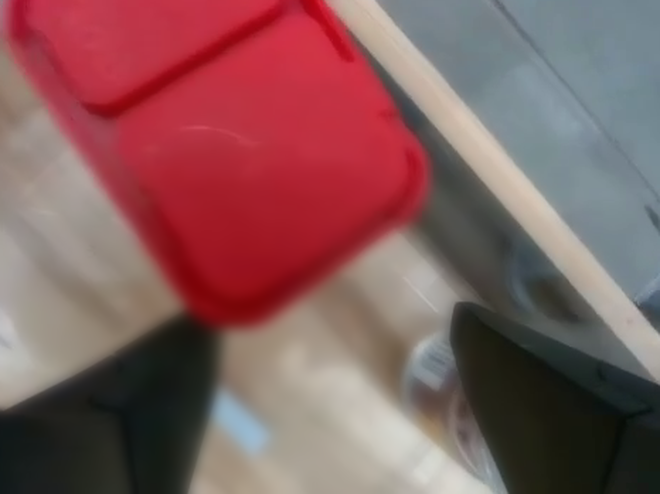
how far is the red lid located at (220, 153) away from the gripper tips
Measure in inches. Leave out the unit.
2.2
